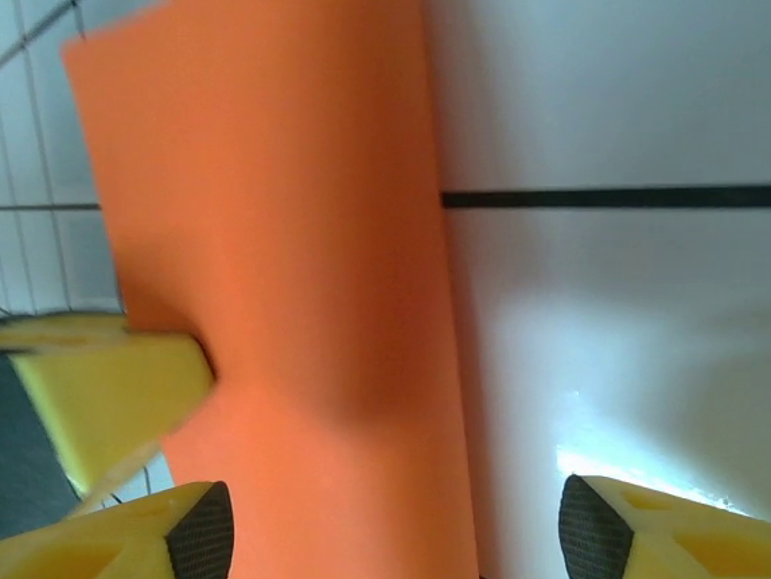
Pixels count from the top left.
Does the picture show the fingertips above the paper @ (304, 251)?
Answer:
no
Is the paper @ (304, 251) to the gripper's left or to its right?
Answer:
left
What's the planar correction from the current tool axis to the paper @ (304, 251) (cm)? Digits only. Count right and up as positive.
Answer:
[-1.9, 3.3]
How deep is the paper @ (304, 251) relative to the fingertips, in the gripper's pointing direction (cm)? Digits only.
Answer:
3.9
